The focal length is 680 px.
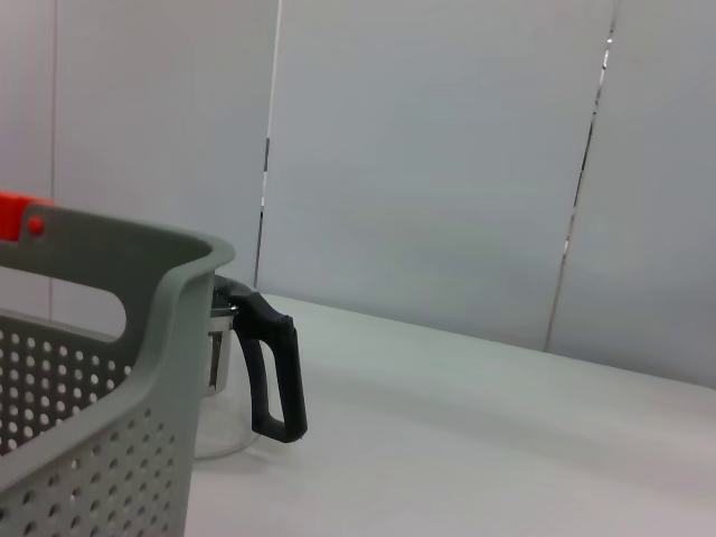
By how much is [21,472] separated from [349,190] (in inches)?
27.83

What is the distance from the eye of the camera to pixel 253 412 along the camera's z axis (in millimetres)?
503

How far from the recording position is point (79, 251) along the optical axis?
34.1cm

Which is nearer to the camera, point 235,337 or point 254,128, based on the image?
point 235,337

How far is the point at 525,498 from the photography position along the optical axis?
508mm

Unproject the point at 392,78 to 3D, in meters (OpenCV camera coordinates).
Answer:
(0.050, -0.232, 0.816)

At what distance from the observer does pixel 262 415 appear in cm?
50.0

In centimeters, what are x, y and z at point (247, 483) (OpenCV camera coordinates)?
(-7.1, 14.7, 47.6)

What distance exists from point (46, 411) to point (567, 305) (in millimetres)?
638

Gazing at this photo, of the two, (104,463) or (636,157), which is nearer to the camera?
(104,463)

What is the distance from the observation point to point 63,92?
1.705 feet

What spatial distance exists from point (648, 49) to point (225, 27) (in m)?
0.457

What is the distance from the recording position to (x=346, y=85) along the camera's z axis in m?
0.830

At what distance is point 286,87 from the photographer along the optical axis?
0.845 m

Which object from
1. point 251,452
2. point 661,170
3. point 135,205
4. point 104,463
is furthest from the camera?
point 661,170

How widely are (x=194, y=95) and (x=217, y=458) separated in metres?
0.369

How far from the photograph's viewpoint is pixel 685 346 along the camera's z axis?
0.817 metres

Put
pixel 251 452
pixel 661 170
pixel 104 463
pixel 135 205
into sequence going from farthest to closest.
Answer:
1. pixel 661 170
2. pixel 135 205
3. pixel 251 452
4. pixel 104 463

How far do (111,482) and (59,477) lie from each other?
1.27 inches

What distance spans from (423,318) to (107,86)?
1.580ft

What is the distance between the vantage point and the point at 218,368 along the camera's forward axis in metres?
0.519

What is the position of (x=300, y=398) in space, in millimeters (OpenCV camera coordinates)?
(-36, 90, 489)
